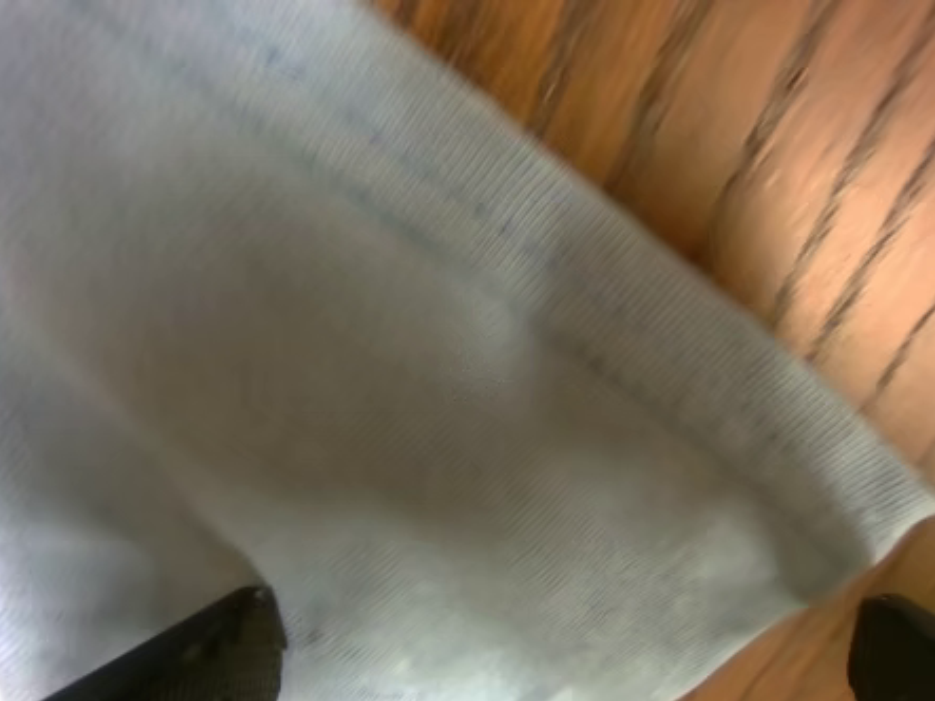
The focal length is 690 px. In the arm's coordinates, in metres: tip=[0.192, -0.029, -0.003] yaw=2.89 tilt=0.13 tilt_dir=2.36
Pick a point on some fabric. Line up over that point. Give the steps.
Fabric: pixel (311, 357)
Where the gripper would land: (558, 582)
Gap right in the picture ≈ -0.030 m
Gap up in the picture ≈ 0.039 m
Picture right, in the arm's axes = (cos(yaw), sin(yaw)) = (cos(2.89), sin(2.89)) = (-0.969, 0.249)
Picture up, in the arm's axes = (-sin(yaw), cos(yaw)) = (-0.249, -0.969)
Move = gap right × picture right + gap up × picture up = -0.030 × (-0.969, 0.249) + 0.039 × (-0.249, -0.969) = (0.019, -0.045) m
Goal = tip + move = (0.192, -0.029) + (0.019, -0.045) = (0.211, -0.074) m
Distance to move = √(0.019² + (-0.045)²) = 0.049 m
Lined up to begin with (within 0.02 m)? 0.049 ≥ 0.02, so no
